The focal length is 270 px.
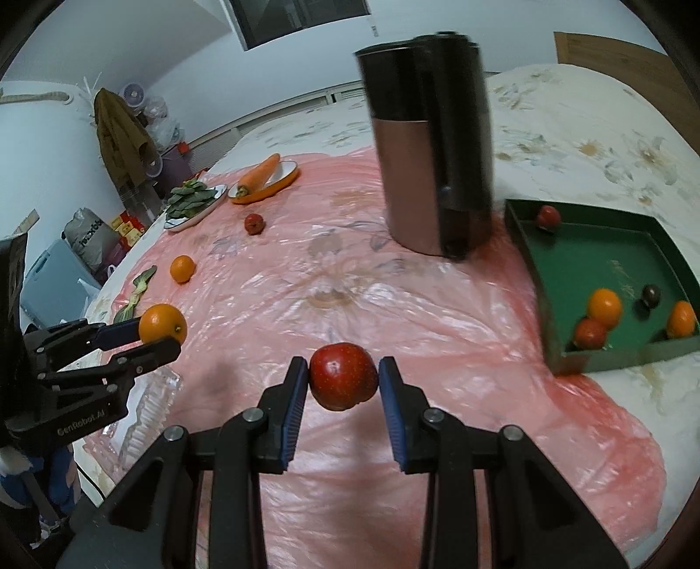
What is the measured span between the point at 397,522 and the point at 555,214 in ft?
1.14

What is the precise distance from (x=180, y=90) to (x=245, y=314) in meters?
2.35

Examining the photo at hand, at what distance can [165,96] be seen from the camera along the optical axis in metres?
1.42

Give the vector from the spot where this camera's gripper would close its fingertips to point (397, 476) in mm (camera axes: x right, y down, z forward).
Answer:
(33, 75, 6)

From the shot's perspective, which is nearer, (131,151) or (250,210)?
(250,210)

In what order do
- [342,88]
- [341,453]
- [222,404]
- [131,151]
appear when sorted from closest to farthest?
[341,453] → [222,404] → [131,151] → [342,88]

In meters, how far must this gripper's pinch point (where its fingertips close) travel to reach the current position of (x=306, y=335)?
0.12

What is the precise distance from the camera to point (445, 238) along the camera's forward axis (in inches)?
10.88

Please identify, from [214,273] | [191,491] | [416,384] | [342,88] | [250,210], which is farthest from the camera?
[342,88]

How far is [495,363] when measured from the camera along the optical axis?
173 mm

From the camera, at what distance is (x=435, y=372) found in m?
0.18

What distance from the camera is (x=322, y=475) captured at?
0.478ft

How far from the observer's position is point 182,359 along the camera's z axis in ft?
0.87

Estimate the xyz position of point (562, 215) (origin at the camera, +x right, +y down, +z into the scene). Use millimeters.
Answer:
(292, -104, 257)

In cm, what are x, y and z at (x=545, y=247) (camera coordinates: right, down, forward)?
(23.6, -5.3, 24.5)

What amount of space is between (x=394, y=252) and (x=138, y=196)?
2.09 meters

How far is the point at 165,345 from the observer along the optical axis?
15.2cm

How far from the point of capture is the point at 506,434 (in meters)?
0.06

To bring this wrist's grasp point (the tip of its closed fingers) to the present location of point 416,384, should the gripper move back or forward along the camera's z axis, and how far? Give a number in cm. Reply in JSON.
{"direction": "forward", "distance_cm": 4.8}

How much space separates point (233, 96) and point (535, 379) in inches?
91.12

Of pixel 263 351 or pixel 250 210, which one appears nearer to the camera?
pixel 263 351

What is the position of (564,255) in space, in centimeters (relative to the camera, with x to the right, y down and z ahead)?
(25.4, -4.3, 22.9)

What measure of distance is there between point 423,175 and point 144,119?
2.39 metres

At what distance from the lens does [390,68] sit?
170 millimetres

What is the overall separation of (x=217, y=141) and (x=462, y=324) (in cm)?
236.7

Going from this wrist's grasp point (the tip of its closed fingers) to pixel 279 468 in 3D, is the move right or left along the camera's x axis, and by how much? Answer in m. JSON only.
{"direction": "left", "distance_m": 0.019}
